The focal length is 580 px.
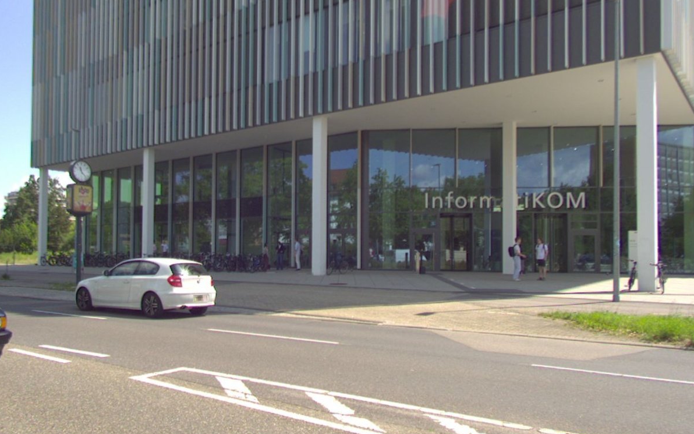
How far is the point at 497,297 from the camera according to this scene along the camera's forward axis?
743 inches

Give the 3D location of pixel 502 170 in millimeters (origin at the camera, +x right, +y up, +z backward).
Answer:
(8395, 2437, -33505)

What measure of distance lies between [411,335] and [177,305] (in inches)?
203

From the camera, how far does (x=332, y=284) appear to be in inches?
989

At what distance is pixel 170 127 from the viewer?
36206 millimetres

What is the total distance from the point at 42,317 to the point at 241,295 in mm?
4995

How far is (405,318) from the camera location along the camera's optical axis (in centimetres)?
1407

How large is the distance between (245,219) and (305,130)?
8.54m

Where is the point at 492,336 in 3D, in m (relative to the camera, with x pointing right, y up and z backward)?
(2.78, -2.25, -11.67)

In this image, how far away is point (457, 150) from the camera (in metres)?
40.2

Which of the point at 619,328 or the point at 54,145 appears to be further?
the point at 54,145

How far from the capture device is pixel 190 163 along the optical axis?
4145cm

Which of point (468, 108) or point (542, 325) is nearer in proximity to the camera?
point (542, 325)

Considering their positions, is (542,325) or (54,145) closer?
(542,325)

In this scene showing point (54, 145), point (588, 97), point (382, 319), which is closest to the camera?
point (382, 319)

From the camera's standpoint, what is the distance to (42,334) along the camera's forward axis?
1002 centimetres

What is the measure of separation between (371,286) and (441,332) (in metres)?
12.2

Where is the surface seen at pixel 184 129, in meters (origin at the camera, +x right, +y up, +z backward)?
(-10.03, 5.29, -35.01)

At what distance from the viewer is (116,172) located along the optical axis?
46.9 metres

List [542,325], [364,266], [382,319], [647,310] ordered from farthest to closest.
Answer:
[364,266] → [647,310] → [382,319] → [542,325]

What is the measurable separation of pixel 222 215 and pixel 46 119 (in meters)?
18.3

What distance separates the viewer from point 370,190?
3341cm

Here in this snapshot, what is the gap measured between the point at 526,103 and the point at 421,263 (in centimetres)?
894
